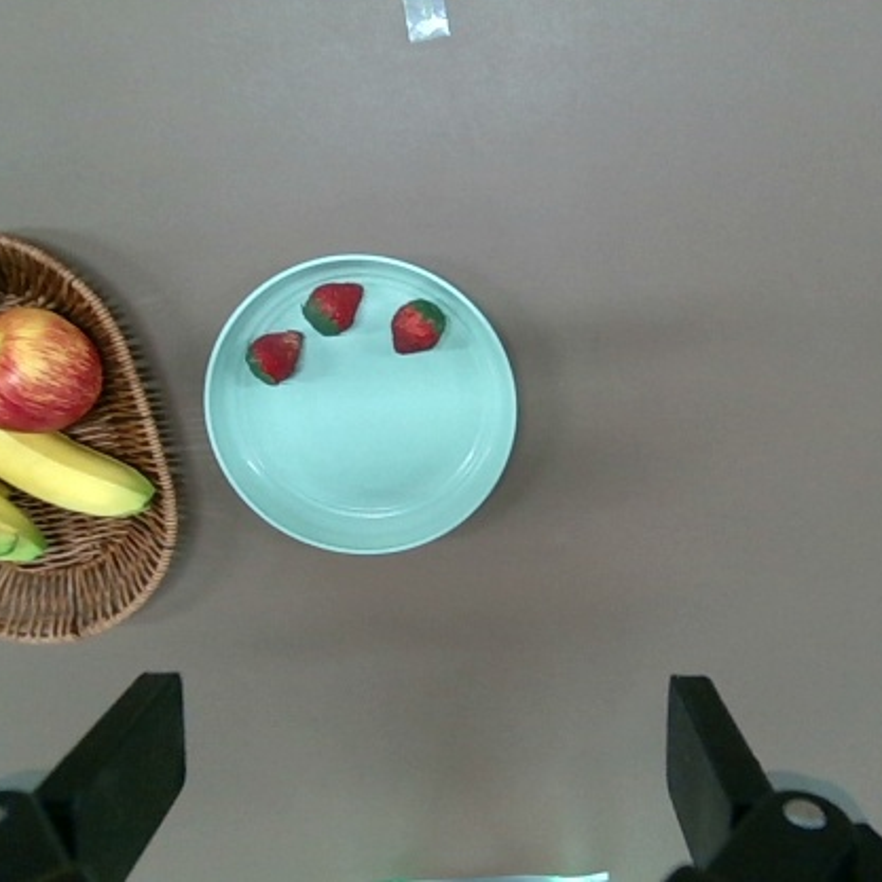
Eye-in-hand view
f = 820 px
Q: Starting at the middle of the photo, does the path to the basket at pixel (x=100, y=570) head towards or away from the right border? Format: JSON
A: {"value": "away from"}
Q: The gripper is over the red-yellow apple at pixel (x=30, y=369) and must go to the small red strawberry at pixel (x=273, y=354). Which way across the image should it move, left or right? Format: JSON
A: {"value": "right"}
Q: If the small red strawberry at pixel (x=273, y=354) tows the red-yellow apple at pixel (x=30, y=369) behind it, which way is the pair heading in the image, right or left? Format: JSON
A: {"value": "right"}
Q: Would a computed width ratio of the red-yellow apple at pixel (x=30, y=369) over the pale mint-green plate at pixel (x=377, y=449) above one be a mistake? Format: JSON
A: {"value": "yes"}
Q: If the length of the small red strawberry at pixel (x=273, y=354) is found by multiplying the length of the red-yellow apple at pixel (x=30, y=369) by some factor, would a factor smaller than 1 be wrong? Format: JSON
A: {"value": "no"}
Q: Would a positive result for the width of the small red strawberry at pixel (x=273, y=354) minus the width of the pale mint-green plate at pixel (x=377, y=449) indicate a calculation mistake? Format: JSON
A: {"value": "yes"}
